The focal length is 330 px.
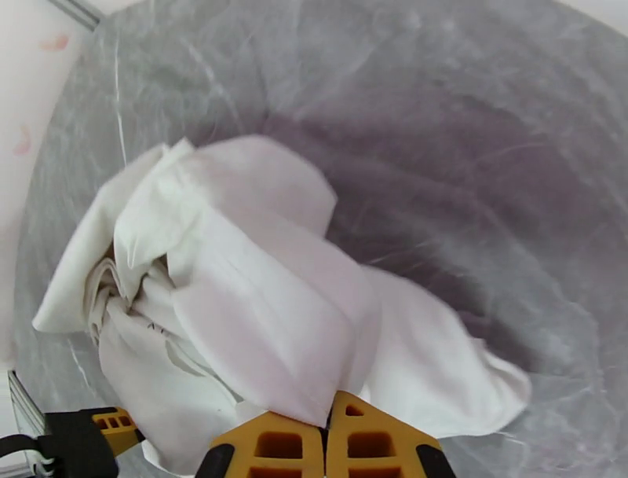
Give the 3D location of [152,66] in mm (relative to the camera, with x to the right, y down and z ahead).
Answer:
(-202, -206, 308)

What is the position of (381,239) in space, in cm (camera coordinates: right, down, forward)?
(3.9, -0.1, 22.1)

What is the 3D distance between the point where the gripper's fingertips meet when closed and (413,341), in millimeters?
106

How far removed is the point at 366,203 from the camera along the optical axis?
22.7 cm

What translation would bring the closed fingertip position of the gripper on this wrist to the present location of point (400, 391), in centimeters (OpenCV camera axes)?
(4.3, 3.8, 8.5)

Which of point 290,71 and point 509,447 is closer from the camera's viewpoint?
point 509,447

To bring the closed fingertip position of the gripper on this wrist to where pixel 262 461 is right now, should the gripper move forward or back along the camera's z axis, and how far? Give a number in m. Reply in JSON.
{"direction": "back", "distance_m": 0.035}

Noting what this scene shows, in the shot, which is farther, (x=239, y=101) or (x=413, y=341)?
(x=239, y=101)

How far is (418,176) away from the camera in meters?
0.22

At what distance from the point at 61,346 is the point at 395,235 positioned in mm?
420

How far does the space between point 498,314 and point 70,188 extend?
1.566ft

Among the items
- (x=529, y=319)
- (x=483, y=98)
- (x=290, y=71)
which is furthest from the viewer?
(x=290, y=71)

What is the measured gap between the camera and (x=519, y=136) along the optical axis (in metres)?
0.20

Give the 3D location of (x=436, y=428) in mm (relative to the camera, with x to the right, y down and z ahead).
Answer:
(70, 116, 172)

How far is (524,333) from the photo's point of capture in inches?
7.39

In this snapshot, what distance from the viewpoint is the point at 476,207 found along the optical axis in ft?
0.68

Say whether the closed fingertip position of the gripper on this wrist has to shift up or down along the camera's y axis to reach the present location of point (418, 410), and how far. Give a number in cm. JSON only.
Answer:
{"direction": "down", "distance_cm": 5.2}

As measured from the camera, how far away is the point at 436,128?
220 mm

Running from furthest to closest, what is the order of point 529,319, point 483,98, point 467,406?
point 483,98
point 529,319
point 467,406

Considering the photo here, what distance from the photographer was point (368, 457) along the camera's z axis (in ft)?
0.23

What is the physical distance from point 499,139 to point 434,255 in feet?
0.33

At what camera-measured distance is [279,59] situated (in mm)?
261

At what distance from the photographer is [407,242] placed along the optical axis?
216 millimetres

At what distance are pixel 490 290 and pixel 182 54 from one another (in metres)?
0.37

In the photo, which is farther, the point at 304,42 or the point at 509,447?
the point at 304,42

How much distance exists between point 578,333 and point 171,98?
418 millimetres

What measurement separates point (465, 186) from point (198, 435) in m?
0.27
